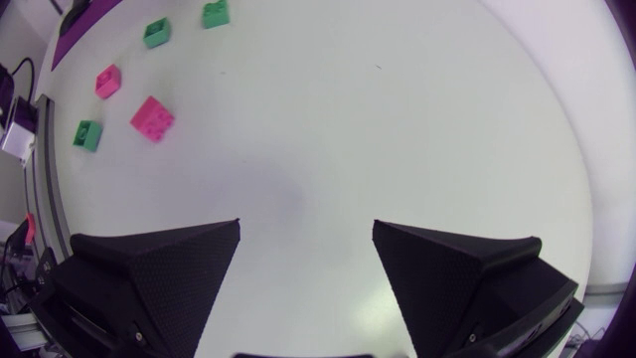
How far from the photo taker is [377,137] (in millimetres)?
194

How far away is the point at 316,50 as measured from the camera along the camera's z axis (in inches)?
8.48

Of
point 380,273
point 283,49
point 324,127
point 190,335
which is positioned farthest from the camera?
point 283,49

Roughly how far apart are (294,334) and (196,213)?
12.8 cm

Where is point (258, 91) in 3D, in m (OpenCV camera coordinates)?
(-0.047, -0.070, 0.198)

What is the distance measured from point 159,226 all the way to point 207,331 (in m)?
0.100

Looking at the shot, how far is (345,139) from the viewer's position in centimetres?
19.1

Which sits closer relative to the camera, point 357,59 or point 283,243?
point 283,243

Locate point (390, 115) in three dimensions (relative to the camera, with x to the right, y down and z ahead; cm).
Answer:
(7.6, -4.9, 20.1)

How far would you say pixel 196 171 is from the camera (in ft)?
0.574

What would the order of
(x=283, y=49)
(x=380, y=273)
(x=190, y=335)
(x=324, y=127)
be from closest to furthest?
(x=190, y=335), (x=380, y=273), (x=324, y=127), (x=283, y=49)

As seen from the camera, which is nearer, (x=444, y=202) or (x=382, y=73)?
(x=444, y=202)

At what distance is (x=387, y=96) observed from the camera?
0.676 feet

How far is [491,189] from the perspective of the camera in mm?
190

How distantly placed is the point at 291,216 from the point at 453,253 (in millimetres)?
132

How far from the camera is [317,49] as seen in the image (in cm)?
21.6

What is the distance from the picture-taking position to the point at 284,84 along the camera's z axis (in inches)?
7.93

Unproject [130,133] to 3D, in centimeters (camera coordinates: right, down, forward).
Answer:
(-18.6, -3.5, 17.9)

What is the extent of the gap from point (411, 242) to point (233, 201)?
0.452 feet

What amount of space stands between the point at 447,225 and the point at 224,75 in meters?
0.259

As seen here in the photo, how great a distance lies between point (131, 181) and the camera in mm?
167

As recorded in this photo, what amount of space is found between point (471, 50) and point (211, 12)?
36.8 centimetres

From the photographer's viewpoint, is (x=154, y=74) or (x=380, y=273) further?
(x=154, y=74)
